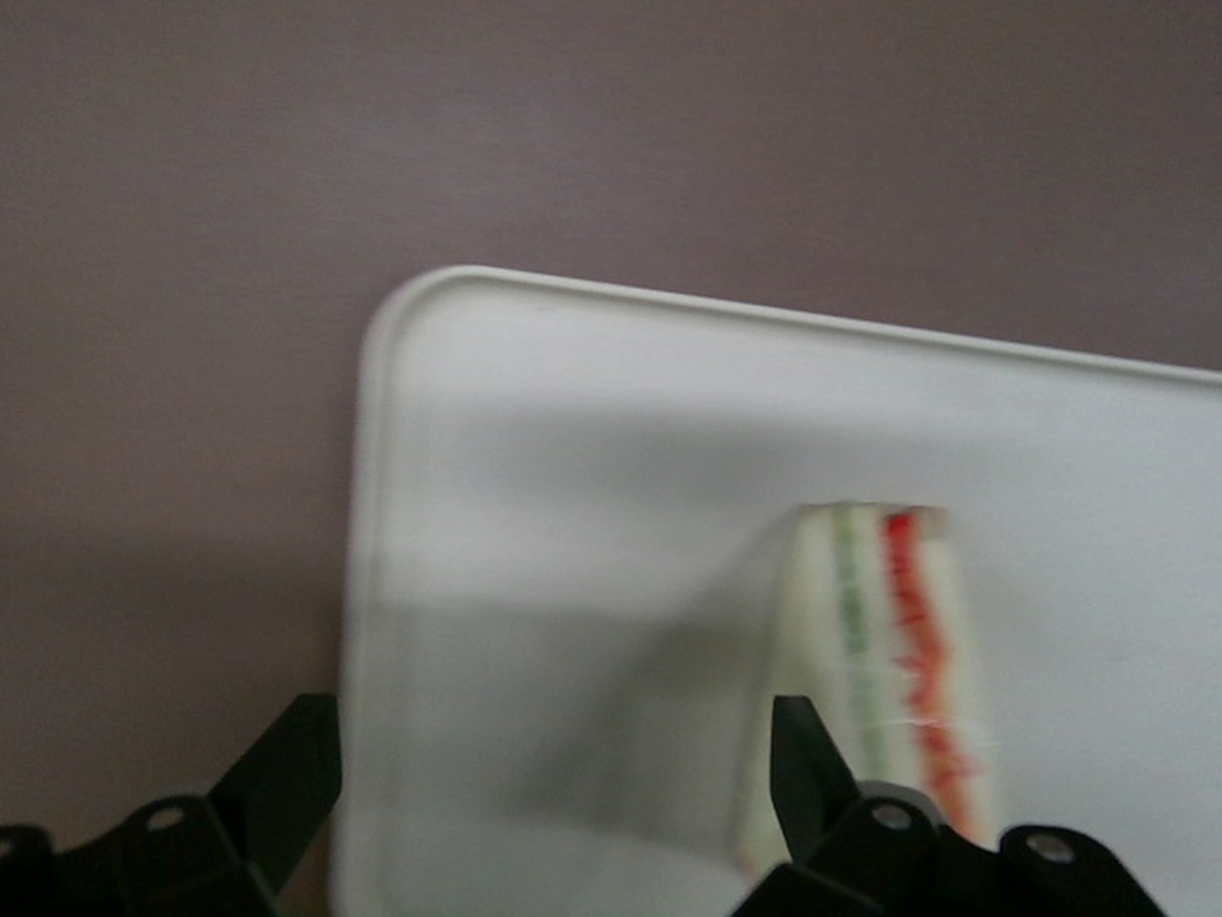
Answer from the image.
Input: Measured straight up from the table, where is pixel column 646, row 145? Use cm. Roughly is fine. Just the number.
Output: 0
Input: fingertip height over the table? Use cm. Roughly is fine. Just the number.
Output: 10
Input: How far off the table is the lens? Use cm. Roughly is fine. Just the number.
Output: 25
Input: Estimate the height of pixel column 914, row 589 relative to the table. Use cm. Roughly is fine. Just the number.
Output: 2
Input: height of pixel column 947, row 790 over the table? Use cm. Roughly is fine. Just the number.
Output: 7
